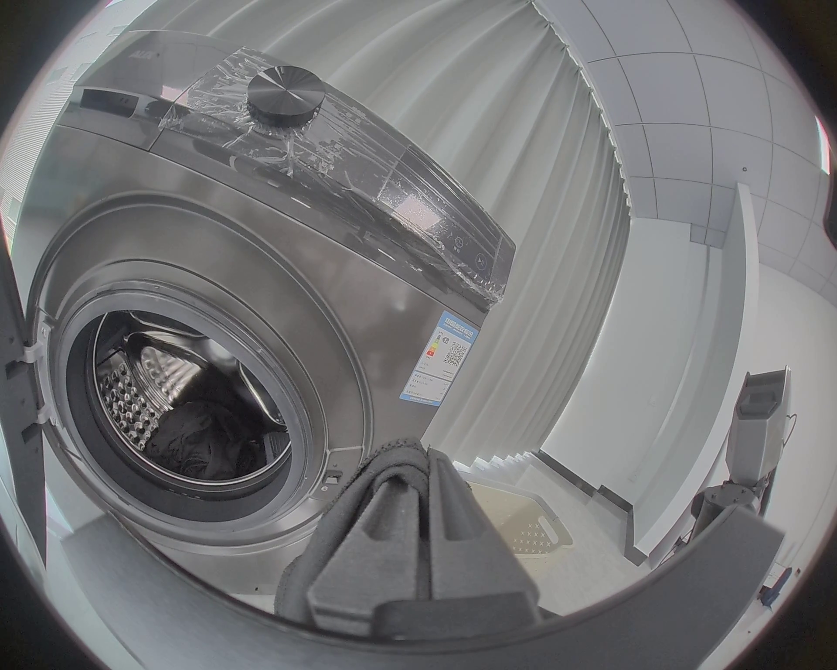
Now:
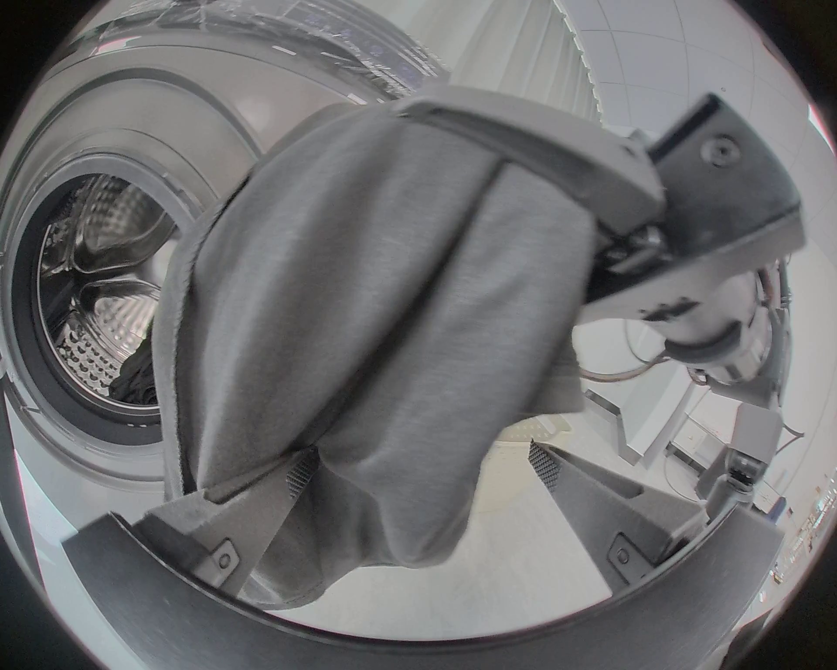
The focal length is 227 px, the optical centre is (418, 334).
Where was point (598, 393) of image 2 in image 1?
[611, 490]
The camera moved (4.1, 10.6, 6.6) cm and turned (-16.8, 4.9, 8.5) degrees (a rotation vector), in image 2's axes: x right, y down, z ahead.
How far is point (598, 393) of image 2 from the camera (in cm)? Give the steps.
Same point in image 1: (611, 490)
Lens distortion: too large to triangulate
Depth by eye ≈ 191.5 cm
